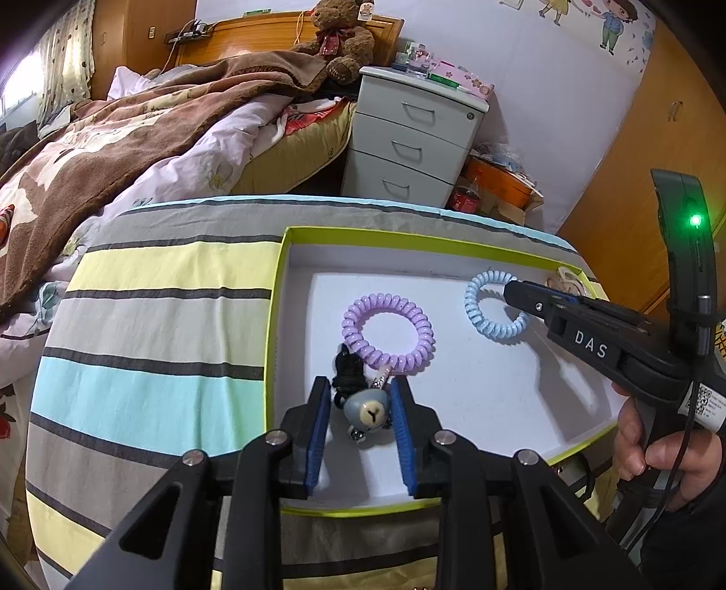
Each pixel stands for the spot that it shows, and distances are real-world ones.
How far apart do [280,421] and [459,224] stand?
23.9 cm

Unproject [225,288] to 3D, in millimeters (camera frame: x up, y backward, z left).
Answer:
(15, -163, 85)

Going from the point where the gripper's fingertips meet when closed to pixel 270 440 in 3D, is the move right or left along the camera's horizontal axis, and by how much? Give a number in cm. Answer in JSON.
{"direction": "left", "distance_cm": 2.6}

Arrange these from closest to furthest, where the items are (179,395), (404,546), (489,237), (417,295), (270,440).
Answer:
(270,440) < (404,546) < (179,395) < (417,295) < (489,237)

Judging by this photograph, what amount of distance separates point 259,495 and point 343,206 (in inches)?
8.94

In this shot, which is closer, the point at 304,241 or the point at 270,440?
the point at 270,440

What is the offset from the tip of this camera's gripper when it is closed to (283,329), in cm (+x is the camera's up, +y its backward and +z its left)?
(2.5, -2.0, 4.1)

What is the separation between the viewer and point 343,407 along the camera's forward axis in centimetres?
12.3

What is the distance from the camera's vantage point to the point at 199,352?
0.136m

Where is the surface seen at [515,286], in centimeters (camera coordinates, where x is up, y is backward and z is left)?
(1.8, -17.0, -10.7)

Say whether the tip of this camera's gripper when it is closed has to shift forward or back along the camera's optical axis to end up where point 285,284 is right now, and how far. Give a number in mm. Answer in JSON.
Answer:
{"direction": "forward", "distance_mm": 31}

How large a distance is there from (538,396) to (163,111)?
1069 millimetres

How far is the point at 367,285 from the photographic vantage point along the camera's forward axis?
18.5 centimetres

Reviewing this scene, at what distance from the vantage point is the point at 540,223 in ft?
3.826

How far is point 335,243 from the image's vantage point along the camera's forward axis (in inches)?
6.83

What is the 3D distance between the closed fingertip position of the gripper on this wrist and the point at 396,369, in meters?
0.027

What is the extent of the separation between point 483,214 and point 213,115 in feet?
3.341

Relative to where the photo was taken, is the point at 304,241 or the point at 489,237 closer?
the point at 304,241

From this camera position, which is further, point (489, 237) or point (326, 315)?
point (489, 237)

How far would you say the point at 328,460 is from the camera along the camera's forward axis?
0.118m

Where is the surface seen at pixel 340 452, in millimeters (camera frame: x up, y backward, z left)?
(-67, -121, 9)

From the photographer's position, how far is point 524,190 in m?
0.916

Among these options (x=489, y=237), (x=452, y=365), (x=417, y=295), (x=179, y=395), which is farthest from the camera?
(x=489, y=237)

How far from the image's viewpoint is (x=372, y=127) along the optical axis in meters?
0.761

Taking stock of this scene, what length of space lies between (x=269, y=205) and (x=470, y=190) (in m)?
0.941

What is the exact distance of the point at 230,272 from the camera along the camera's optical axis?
0.561ft
